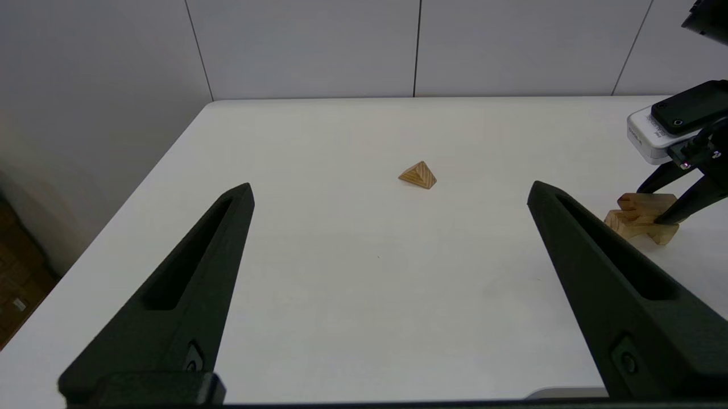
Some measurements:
camera-to-point at x=20, y=266 distance:
98.5cm.
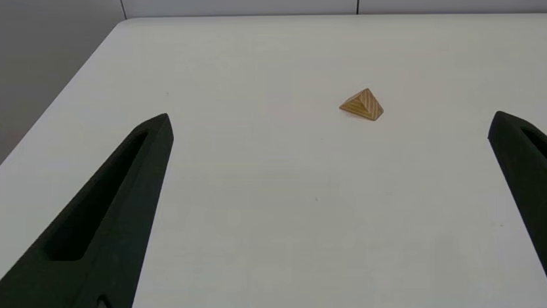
camera-to-point at x=52, y=214 distance:
39.2cm.
